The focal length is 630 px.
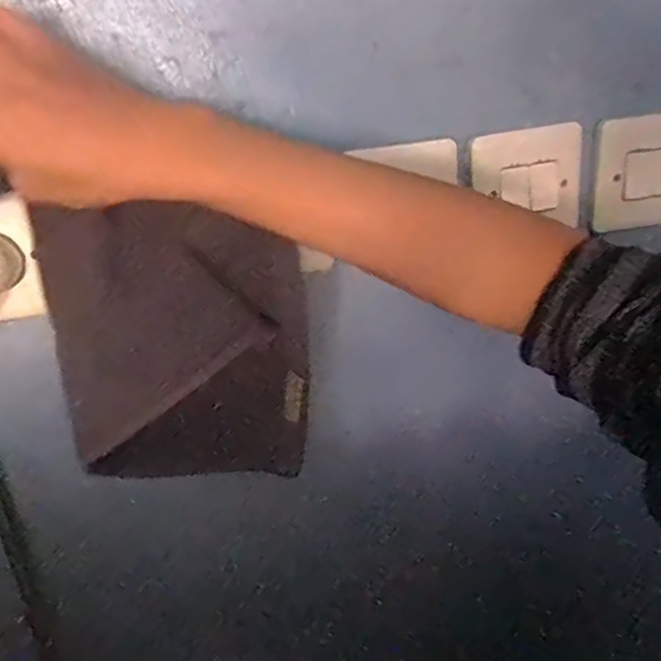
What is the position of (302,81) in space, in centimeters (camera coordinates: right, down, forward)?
(-1.7, -15.2, 38.8)

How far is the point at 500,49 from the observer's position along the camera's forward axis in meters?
0.413

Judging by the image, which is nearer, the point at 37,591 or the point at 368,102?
the point at 368,102

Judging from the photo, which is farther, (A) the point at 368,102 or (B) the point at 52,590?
(B) the point at 52,590

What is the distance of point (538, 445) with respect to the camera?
1.427 ft

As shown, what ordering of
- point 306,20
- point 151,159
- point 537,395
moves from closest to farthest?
point 151,159
point 306,20
point 537,395

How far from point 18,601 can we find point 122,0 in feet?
1.339

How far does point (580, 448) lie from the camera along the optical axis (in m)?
0.422

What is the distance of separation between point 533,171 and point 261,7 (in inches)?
8.03

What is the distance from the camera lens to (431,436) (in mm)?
463

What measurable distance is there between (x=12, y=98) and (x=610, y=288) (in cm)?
29.7

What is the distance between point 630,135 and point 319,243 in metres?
0.247

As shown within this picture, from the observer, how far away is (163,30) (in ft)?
1.221

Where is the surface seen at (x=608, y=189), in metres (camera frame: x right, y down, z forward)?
(0.201, -0.102, 0.447)

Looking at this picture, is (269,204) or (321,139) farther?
(321,139)

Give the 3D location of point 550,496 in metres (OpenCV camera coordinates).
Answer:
(0.155, 0.116, 0.433)

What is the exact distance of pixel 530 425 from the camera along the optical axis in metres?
0.436

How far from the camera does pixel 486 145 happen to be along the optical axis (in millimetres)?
417

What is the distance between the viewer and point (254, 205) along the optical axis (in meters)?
0.321

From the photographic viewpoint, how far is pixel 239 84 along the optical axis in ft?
1.272

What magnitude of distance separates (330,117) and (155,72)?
10.7 cm

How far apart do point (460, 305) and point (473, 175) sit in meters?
0.116

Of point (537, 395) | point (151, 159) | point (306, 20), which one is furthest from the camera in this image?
point (537, 395)
